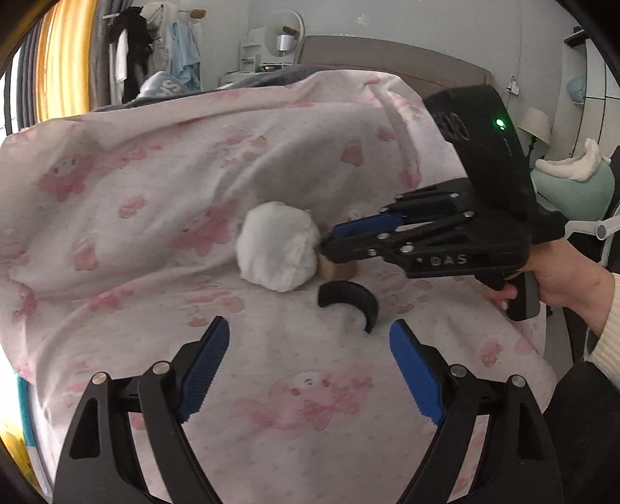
Question: How far into the scene is point (503, 241), counting from the camera, in millimetres? No need to be exact.
Answer: ~91 mm

Question: How far into the scene is point (371, 125), counting from the camera, in millimetres? No need to be exact.
Answer: ~237 mm

Question: How far into the scene is point (331, 88), counting from the camera, in millimetres? No need to be exact.
Answer: ~280 mm

Question: How far into the scene is point (413, 429), counting from the camera, in millimetres? No need to be exact.
Answer: ~106 mm

Question: How far into the scene is point (229, 447), counting from the camera, in millimetres? No need to be exact.
Answer: ~93 mm

Question: How far into the scene is point (220, 445), counting from the camera, in millimetres? No need to be exact.
Answer: ~93 mm

Question: Compute the norm of the vector from point (371, 125) to point (264, 323). I need it in millimetres. No need to be exact.
Answer: ~235 mm

Question: Need depth of point (264, 323) from the camera. I need it in millimetres. No need to be exact.
Answer: ~167 mm

